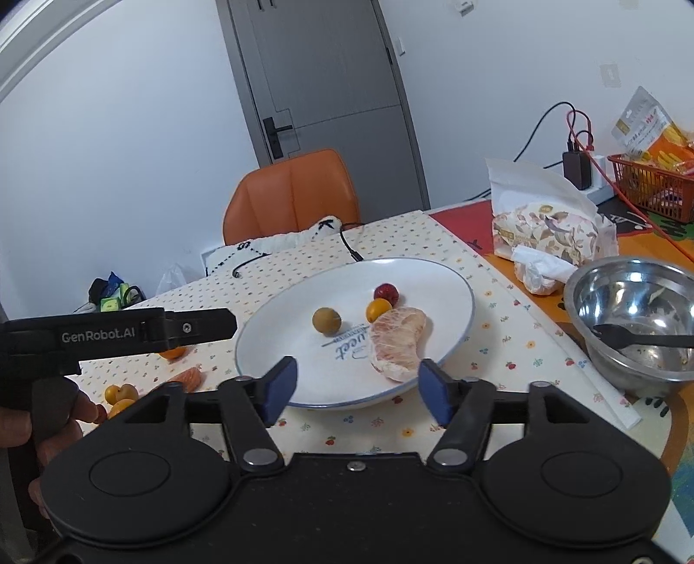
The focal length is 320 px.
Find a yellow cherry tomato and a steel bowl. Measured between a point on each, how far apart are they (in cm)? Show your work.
Yellow cherry tomato: at (379, 306), depth ≈ 29.8 cm
Steel bowl: at (625, 292), depth ≈ 19.8 cm
Gap in the image plane ≈ 19.9 cm
Depth gap = 29.8 - 19.8 = 10.0 cm
Total distance = √(gap in the image plane² + depth gap²) = √(19.9² + 10.0²) = 22.3 cm
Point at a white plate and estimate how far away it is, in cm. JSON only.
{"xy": [338, 376], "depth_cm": 25.5}
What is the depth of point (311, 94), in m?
1.514
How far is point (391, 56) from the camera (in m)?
1.484
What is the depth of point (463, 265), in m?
0.369
